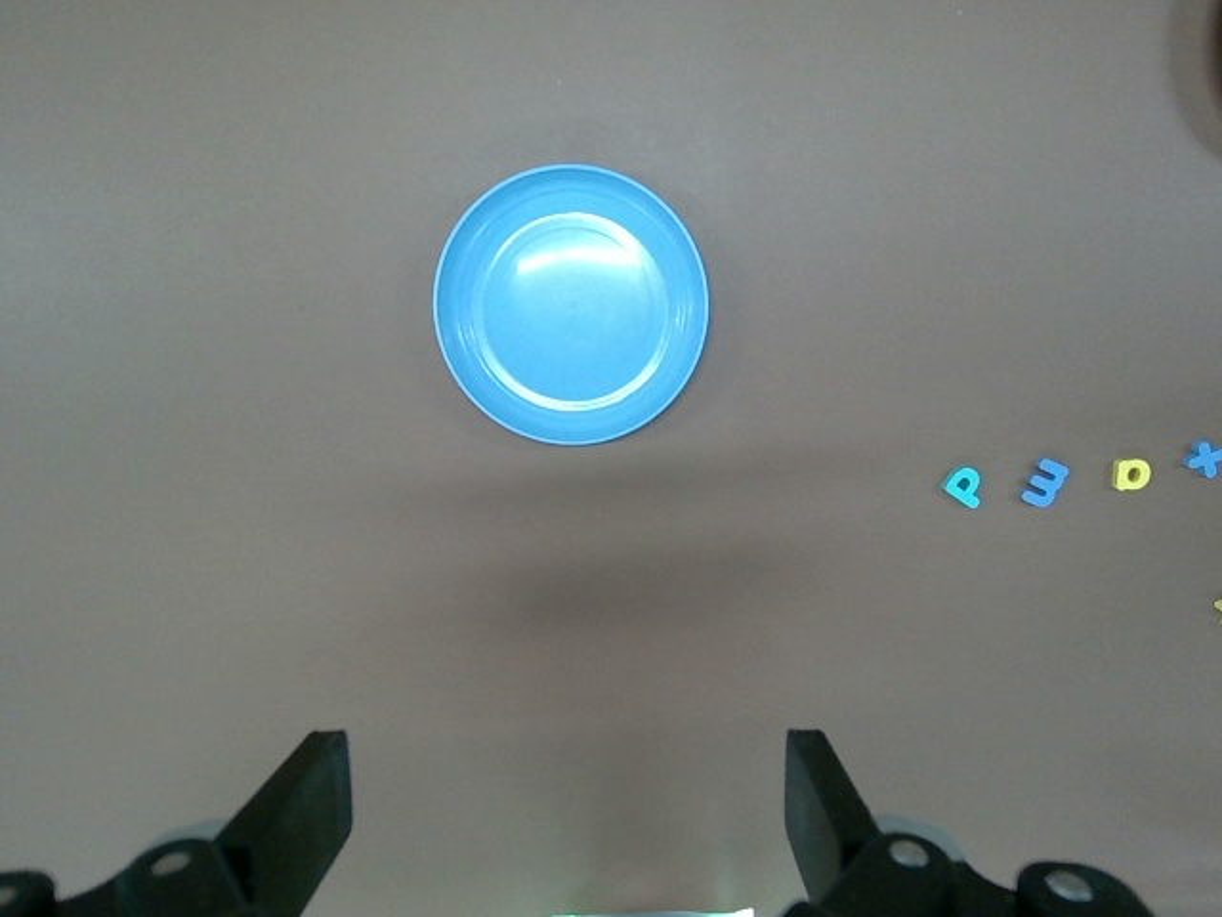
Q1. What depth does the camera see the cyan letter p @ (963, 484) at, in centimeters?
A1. Estimated at 57.3 centimeters.

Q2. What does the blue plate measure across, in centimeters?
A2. Close to 19.6 centimeters.

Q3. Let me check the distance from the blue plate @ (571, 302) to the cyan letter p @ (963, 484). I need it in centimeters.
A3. Looks like 33.2 centimeters.

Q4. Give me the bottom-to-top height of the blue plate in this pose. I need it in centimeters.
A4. It stands 1.7 centimeters high.

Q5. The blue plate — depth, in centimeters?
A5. Somewhere near 54.7 centimeters.

